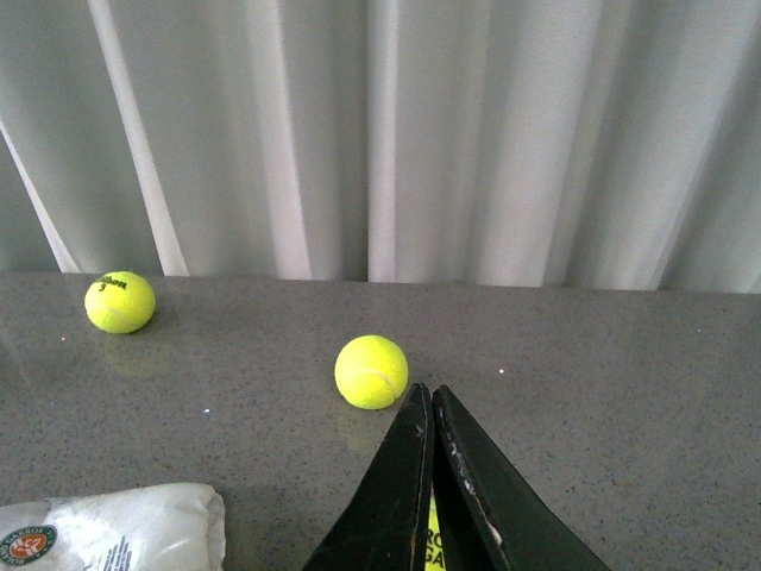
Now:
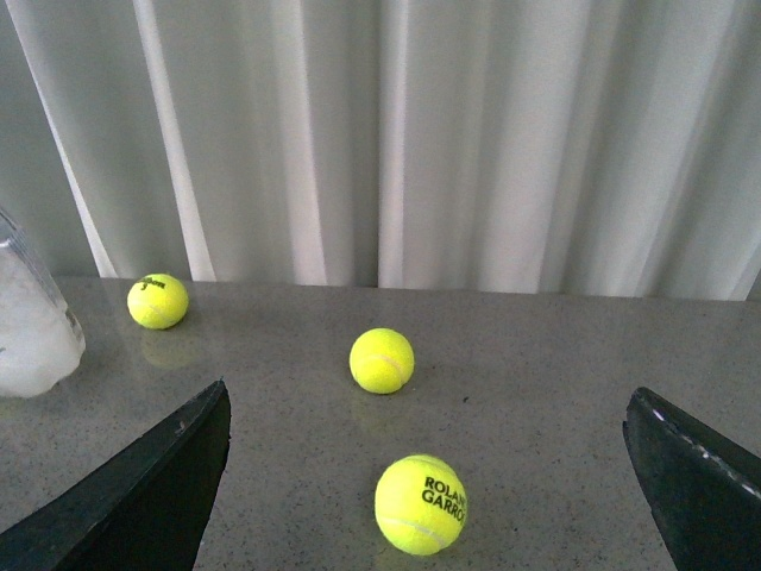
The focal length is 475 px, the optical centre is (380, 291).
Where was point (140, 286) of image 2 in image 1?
[98, 286]
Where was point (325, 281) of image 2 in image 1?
[309, 274]
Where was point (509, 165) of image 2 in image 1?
[513, 147]
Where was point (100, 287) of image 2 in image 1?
[59, 283]
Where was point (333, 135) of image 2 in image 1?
[314, 112]
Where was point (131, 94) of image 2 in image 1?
[82, 66]
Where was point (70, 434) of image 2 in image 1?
[12, 464]
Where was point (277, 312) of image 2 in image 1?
[256, 311]
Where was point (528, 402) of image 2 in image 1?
[536, 417]
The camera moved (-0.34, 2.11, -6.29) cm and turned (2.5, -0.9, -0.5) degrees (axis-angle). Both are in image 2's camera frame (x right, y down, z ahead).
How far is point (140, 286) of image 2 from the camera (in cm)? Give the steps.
Match in image 1: (98, 286)
Lens distortion: small
Without the rotation = (98, 286) rotated by (-2.5, 0.9, 0.5) degrees = (108, 304)
Disparity in x = 108 - 140 = -32 px
Pixels from centre = 108 - 380 = -272 px
Depth = (focal length * move right - pixels from centre * move ahead) / disparity = (475 * (-0.34) - (-272) * (-6.29)) / (-32) = (-161.5 - 1710.88) / (-32) = -1872.38 / (-32) = 58.5 cm
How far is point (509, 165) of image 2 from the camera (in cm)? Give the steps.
Match in image 1: (513, 147)
Lens distortion: small
Without the rotation = (513, 147) rotated by (-2.5, 0.9, 0.5) degrees = (521, 170)
Disparity in x = 521 - 509 = 12 px
Pixels from centre = 521 - 380 = 141 px
Depth = (focal length * move right - pixels from centre * move ahead) / disparity = (475 * (-0.34) - 141 * (-6.29)) / 12 = (-161.5 - (-886.89)) / 12 = 725.39 / 12 = 60.4 cm
